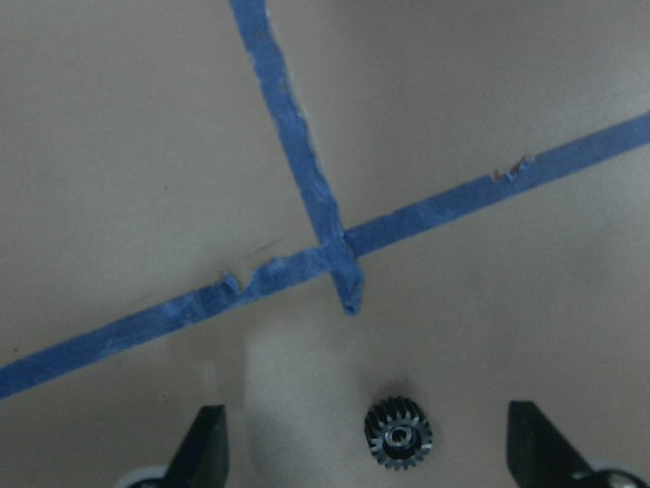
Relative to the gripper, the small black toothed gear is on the right.
